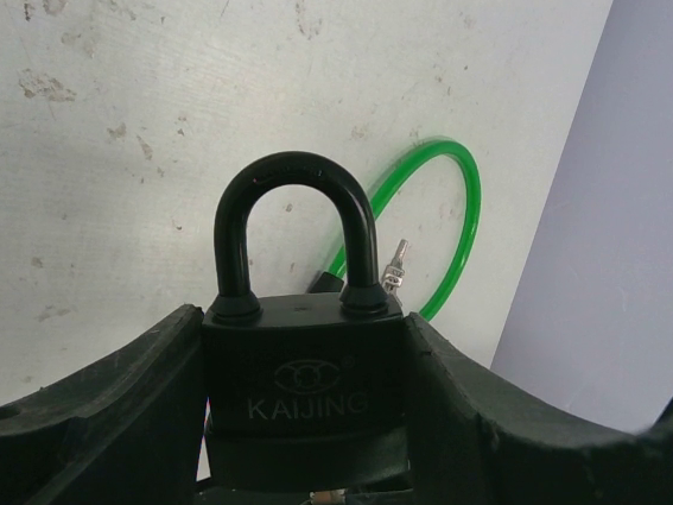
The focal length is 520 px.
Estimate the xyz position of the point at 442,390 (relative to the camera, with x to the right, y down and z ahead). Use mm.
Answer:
(18, 24, 90)

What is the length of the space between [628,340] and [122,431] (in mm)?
738

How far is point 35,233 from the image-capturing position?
0.712ft

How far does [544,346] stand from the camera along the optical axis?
74.2 cm

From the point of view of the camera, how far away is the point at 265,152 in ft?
0.988

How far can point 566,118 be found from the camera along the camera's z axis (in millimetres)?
660

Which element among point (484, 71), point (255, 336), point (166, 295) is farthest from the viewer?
point (484, 71)

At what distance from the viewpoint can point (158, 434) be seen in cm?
9.5

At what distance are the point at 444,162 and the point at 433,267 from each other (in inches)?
4.18

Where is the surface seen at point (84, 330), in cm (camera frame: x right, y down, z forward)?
(-12.4, 3.9, 24.8)

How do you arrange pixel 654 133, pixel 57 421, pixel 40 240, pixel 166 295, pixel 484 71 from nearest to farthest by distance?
pixel 57 421, pixel 40 240, pixel 166 295, pixel 484 71, pixel 654 133

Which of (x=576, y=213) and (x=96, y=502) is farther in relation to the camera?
(x=576, y=213)

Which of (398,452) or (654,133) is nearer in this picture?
(398,452)

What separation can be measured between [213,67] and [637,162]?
24.75 inches

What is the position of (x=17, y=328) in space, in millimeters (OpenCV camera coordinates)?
(-142, 34, 223)

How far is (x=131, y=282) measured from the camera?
0.260 m

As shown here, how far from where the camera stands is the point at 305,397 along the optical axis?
0.412ft

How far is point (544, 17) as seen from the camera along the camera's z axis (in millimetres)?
525

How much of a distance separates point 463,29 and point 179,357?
396 millimetres

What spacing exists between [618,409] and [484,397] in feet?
2.351

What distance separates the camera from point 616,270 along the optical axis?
693 millimetres

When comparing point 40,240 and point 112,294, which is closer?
point 40,240

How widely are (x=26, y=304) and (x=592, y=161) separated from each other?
71.4 cm
